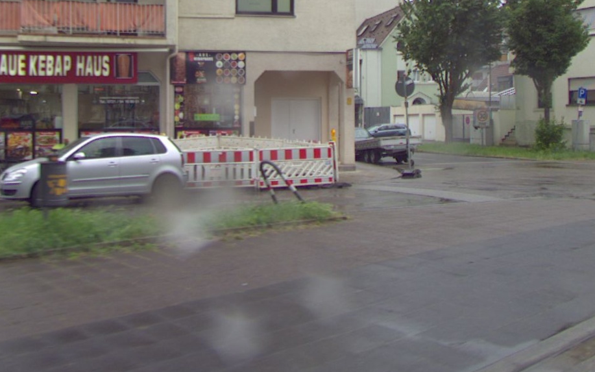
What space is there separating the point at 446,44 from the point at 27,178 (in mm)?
29539

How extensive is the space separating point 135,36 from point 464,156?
16.5 meters

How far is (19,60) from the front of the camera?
59.0 ft

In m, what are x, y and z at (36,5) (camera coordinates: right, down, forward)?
(-7.16, -4.72, 16.55)

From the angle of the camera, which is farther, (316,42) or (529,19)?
(529,19)

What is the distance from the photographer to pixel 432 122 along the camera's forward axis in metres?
50.6

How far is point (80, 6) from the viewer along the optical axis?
17021mm

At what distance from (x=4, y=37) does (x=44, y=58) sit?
1591 mm

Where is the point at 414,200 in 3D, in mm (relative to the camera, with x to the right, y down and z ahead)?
(2151, 250, 12664)

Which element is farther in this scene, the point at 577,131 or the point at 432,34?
the point at 432,34

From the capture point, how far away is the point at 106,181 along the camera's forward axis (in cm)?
1260

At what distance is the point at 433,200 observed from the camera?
42.4ft

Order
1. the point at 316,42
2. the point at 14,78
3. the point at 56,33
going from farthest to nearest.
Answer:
1. the point at 316,42
2. the point at 14,78
3. the point at 56,33

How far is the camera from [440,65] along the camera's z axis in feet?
130

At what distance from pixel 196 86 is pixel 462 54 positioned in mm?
20654

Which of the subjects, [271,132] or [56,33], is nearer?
[56,33]

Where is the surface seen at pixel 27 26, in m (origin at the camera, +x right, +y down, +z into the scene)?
(-7.32, -4.14, 16.44)

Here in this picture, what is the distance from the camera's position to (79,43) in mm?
17576

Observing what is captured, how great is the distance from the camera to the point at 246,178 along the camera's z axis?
52.5 ft

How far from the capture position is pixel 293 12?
20261mm

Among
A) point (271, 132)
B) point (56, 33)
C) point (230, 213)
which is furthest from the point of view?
point (271, 132)

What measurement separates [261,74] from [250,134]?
2561mm

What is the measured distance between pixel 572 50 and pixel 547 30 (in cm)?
131
